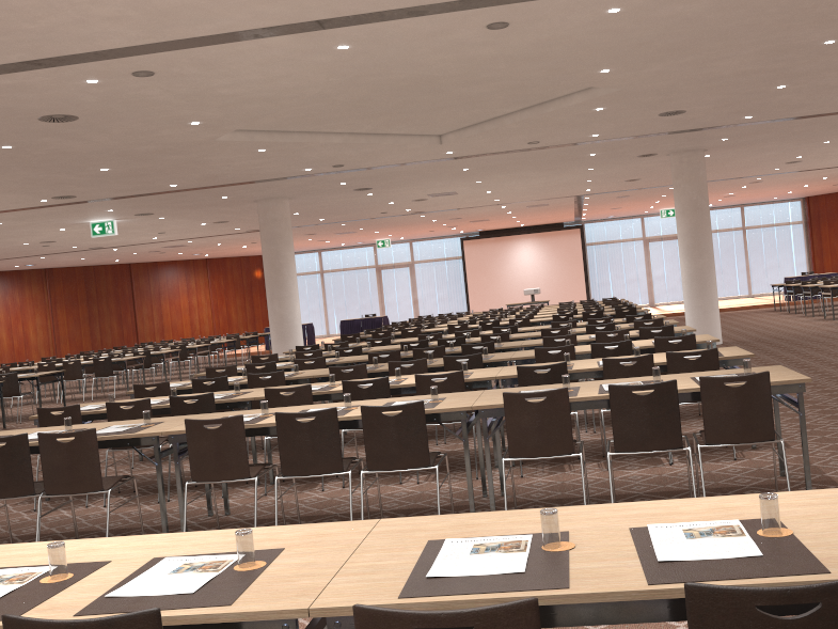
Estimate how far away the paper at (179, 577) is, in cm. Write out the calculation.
Endpoints: (107, 596), (237, 555)
True span ≈ 43.1 cm
Apparent span = √((237 − 107)² + (596 − 555)²) = 136 px
Focal length ≈ 950 px
Depth = focal length × true span / apparent span = 950 × 43.1 / 136 = 301.1 cm
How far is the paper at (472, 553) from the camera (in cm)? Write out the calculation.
Endpoints: (434, 559), (528, 555)
True span ≈ 28.6 cm
Apparent span = √((528 − 434)² + (559 − 555)²) = 94 px
Depth = focal length × true span / apparent span = 950 × 28.6 / 94 = 289.0 cm
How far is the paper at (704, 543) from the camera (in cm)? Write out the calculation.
Endpoints: (651, 544), (752, 538)
True span ≈ 29.8 cm
Apparent span = √((752 − 651)² + (544 − 538)²) = 101 px
Depth = focal length × true span / apparent span = 950 × 29.8 / 101 = 280.3 cm
